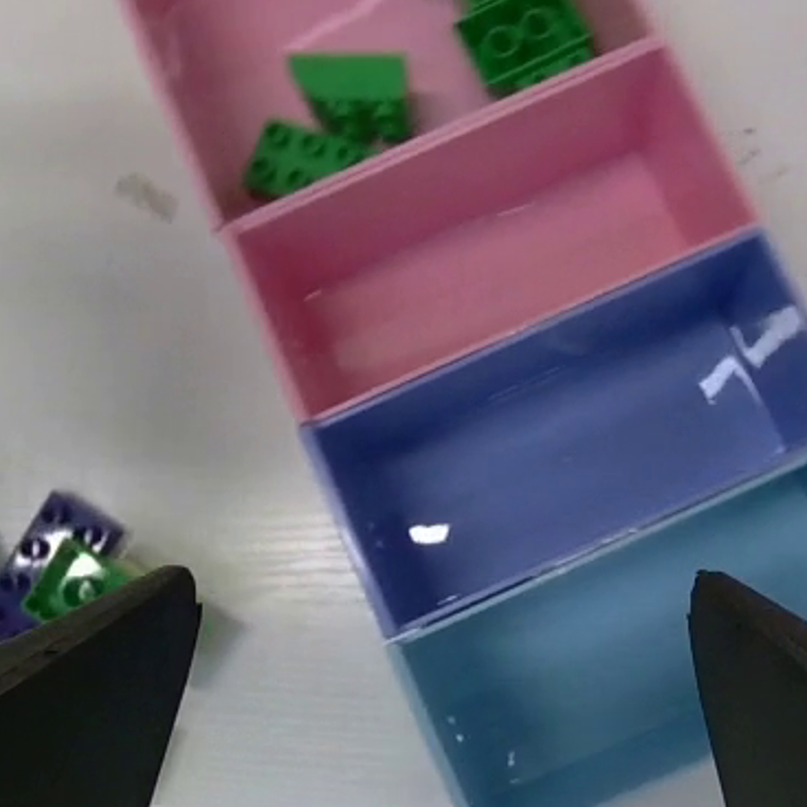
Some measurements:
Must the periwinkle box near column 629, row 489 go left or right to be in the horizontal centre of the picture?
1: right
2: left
2
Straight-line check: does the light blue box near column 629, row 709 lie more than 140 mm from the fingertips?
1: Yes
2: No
1
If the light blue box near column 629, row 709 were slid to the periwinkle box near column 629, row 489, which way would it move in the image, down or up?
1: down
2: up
2
